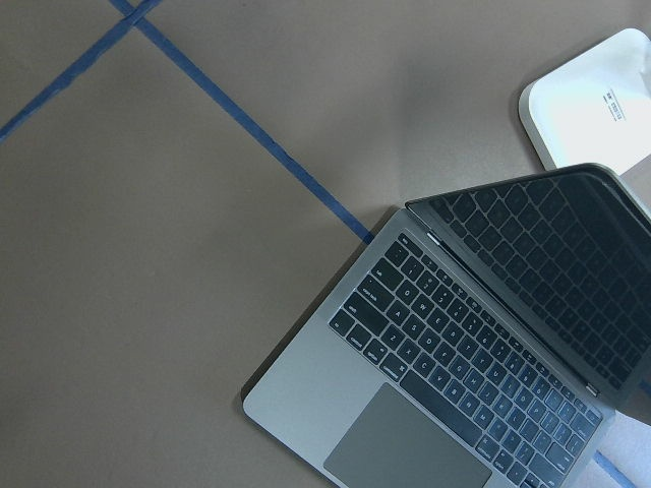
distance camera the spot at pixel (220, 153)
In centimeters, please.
37.2
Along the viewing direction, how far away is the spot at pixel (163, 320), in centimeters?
35.7
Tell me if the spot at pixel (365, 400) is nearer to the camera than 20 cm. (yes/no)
No.
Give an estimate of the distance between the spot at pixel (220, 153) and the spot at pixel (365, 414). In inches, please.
9.6
